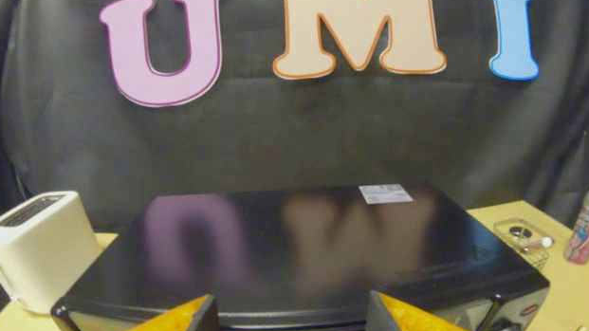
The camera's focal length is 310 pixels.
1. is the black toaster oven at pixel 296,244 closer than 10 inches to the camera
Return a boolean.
True
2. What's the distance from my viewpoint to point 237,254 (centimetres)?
About 20.7 centimetres
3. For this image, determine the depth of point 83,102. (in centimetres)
About 56.7 centimetres
